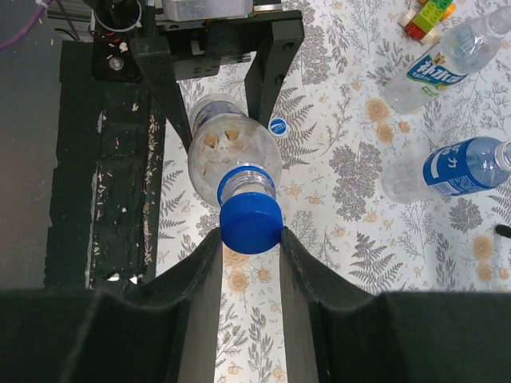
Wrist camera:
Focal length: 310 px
1. quick one: does the cap seen at x=251, y=215 move right or left to get to the blue label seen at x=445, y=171?
a) right b) left
a) right
2. Is the cap seen at x=251, y=215 too wide for the robot's fingers, which open to 1 centimetre?
a) Yes b) No
a) Yes
3. To reach where the blue label sits, must the cap seen at x=251, y=215 move closer to the camera or farther from the camera?
a) closer b) farther
b) farther
